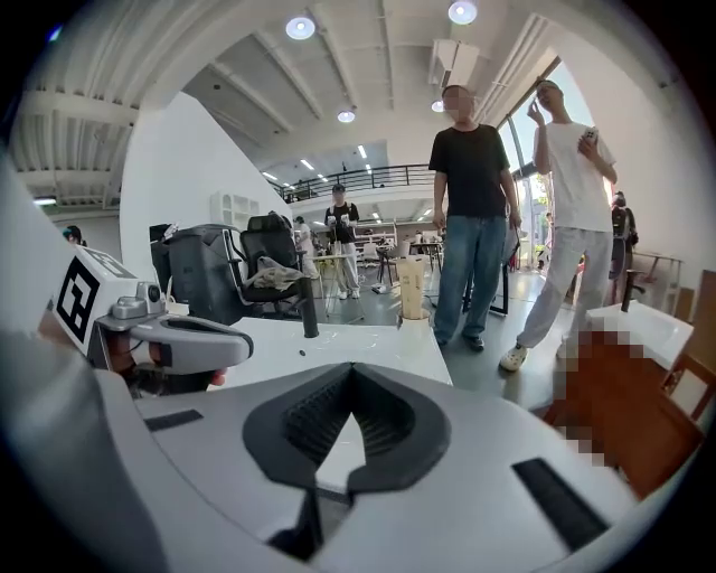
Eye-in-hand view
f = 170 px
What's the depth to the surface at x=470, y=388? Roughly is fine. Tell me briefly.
About 2 feet.

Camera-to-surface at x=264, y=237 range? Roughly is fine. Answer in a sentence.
I'd say 5 feet.

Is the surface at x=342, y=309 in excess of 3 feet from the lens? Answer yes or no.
Yes

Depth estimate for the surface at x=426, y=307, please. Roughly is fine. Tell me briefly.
Approximately 6 feet.

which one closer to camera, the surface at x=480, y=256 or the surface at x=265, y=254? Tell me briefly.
The surface at x=480, y=256.

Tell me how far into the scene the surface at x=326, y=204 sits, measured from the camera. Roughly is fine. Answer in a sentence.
It's about 19 feet away.

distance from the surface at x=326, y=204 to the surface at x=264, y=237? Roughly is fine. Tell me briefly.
About 16 feet, straight-line.

